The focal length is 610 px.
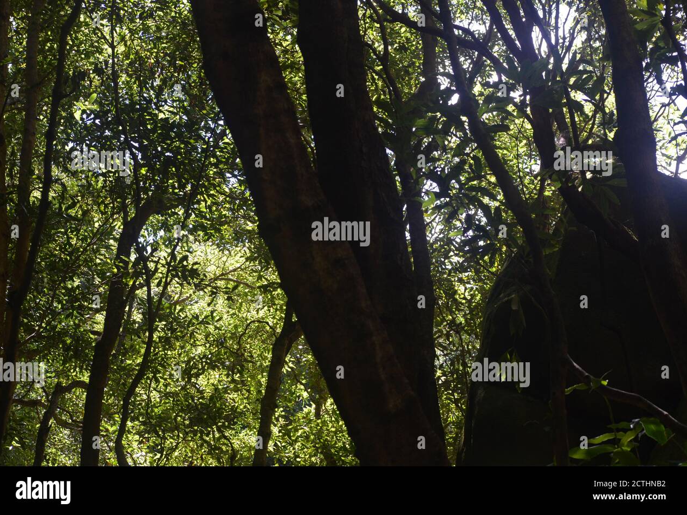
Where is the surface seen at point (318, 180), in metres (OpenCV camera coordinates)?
(-0.09, -0.29, 2.32)

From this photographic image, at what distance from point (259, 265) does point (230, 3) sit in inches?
283

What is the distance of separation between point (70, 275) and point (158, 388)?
3.61 m

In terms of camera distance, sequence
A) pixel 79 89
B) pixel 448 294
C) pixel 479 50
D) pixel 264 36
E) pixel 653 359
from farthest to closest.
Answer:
1. pixel 448 294
2. pixel 79 89
3. pixel 653 359
4. pixel 479 50
5. pixel 264 36

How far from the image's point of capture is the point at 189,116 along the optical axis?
5.49m

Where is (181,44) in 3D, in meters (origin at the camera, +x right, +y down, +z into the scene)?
(-2.04, -2.69, 7.71)

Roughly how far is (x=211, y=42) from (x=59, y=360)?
286 inches

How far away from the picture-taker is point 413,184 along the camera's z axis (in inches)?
124

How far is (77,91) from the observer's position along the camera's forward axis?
6441 millimetres

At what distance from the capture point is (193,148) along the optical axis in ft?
17.7

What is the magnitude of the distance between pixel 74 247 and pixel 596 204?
552 cm

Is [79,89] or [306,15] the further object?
[79,89]

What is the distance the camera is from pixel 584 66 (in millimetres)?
6570

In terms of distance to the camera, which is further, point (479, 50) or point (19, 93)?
point (19, 93)

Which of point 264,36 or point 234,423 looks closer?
point 264,36

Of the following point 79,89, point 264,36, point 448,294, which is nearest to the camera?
point 264,36

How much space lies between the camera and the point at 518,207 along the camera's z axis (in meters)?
2.34

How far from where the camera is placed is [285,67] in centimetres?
552

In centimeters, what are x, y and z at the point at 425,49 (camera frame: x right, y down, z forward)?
(81, -206, 608)

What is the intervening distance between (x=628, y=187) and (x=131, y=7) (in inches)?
273

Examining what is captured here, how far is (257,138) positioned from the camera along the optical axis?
2.12 m

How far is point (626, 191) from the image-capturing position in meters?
5.29
